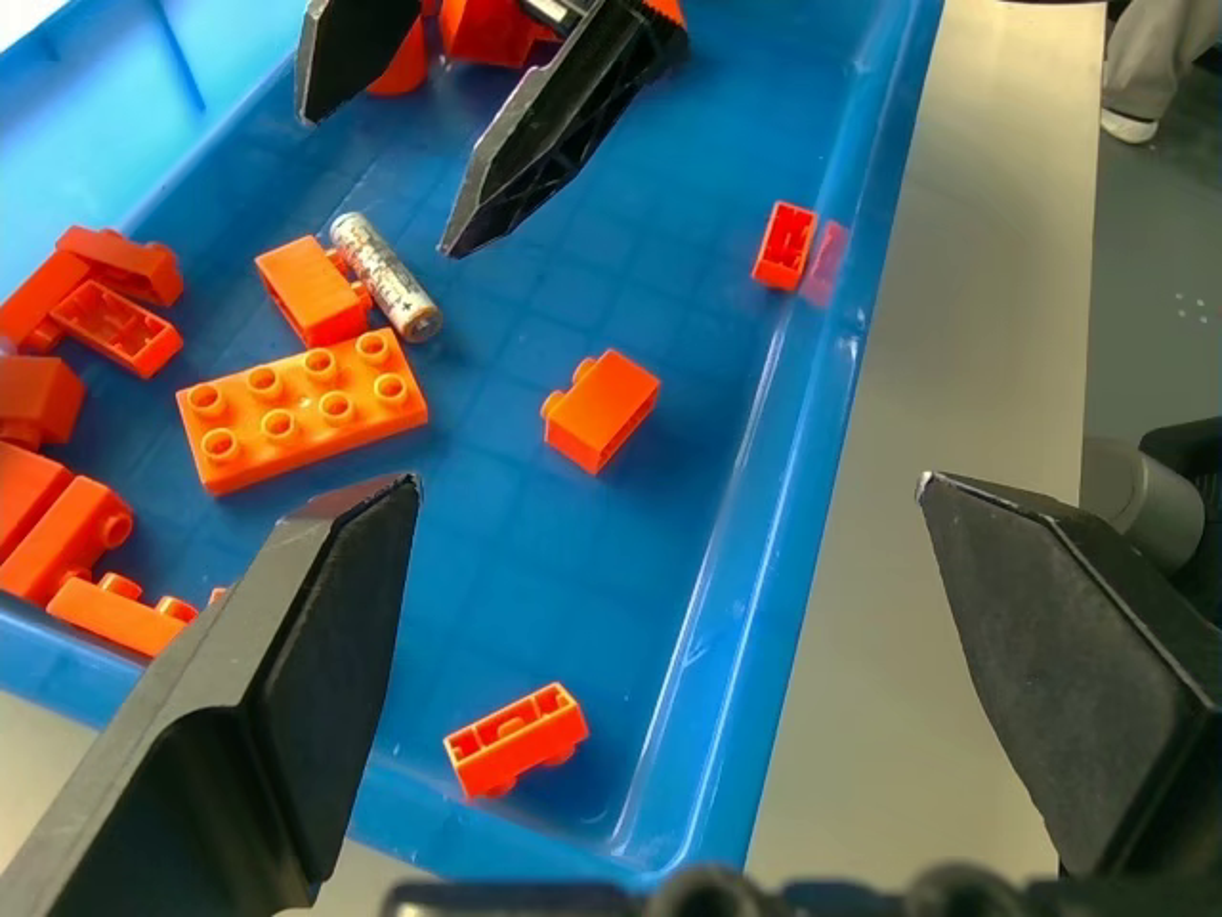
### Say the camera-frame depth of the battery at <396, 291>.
About 21.3 centimetres.

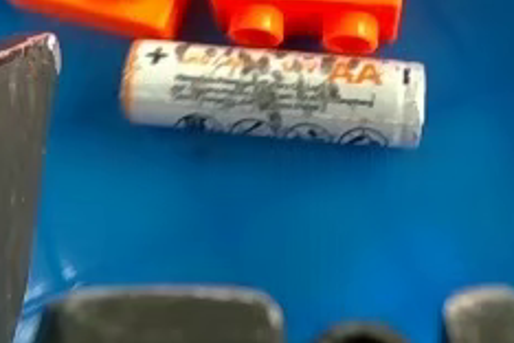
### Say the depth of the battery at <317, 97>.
About 12.6 centimetres.

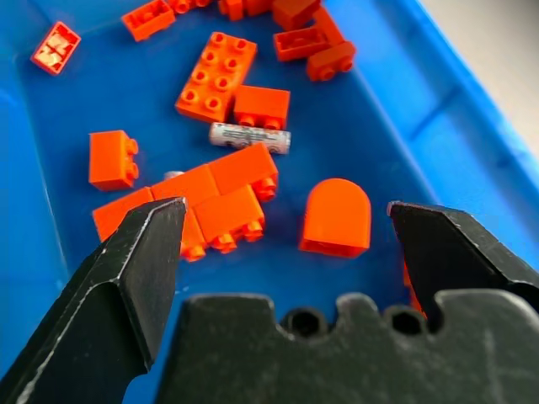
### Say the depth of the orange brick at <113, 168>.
About 17.2 centimetres.

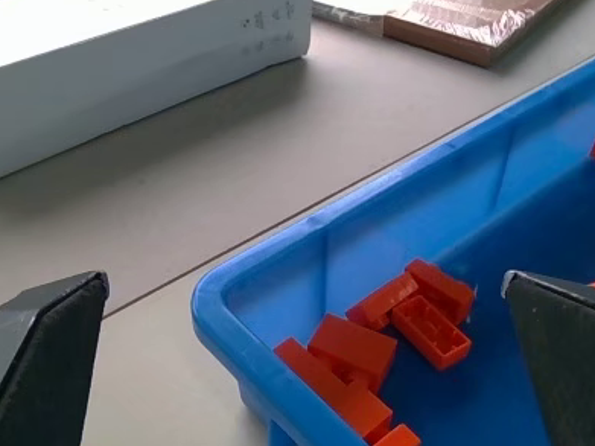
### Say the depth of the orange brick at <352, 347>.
About 22.1 centimetres.

